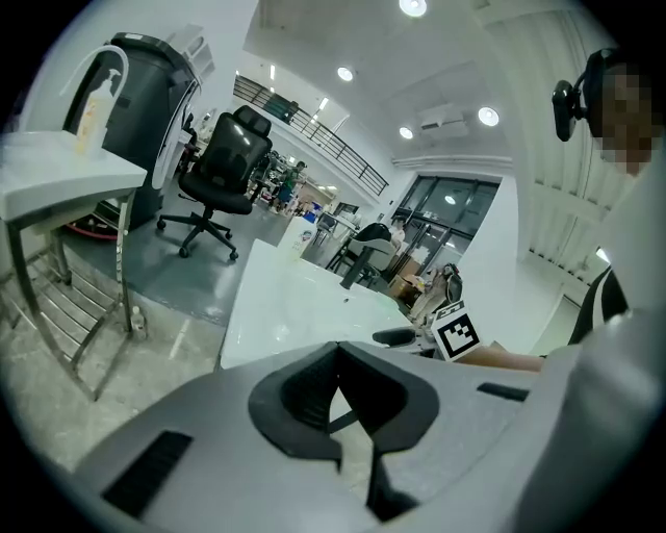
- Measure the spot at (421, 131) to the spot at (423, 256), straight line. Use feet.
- 14.3 feet
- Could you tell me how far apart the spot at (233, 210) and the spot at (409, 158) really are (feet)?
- 22.6 feet
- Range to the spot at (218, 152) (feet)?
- 3.0 feet
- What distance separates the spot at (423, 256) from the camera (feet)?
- 14.5 feet
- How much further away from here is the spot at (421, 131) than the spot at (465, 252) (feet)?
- 2.9 feet
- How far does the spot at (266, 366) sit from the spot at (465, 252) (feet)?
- 14.7 feet
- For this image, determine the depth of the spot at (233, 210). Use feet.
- 3.0 feet
